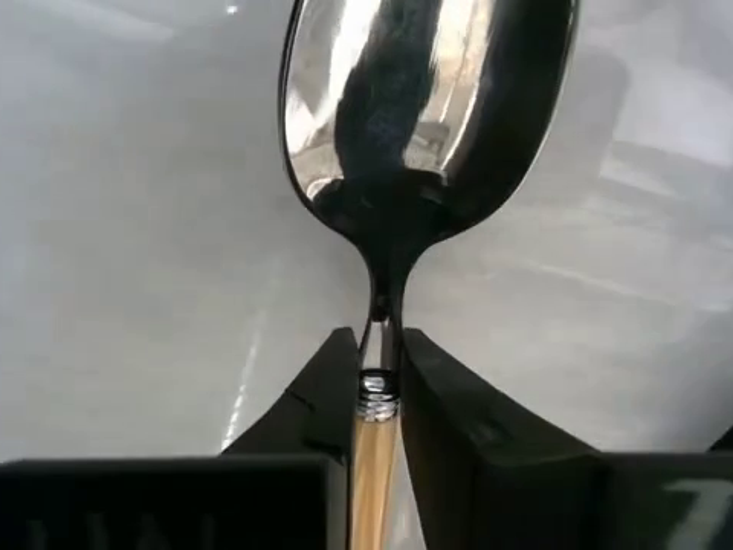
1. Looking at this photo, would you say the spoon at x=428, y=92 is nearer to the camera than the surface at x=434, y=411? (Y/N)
N
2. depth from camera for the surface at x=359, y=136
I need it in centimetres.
The depth is 10.0 cm.
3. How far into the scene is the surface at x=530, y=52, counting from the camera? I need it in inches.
It's roughly 3.9 in from the lens.
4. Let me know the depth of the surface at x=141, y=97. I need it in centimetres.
Estimated at 10.9 cm.
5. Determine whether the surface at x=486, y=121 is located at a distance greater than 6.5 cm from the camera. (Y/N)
Y
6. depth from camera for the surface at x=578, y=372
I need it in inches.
Estimated at 6.2 in.
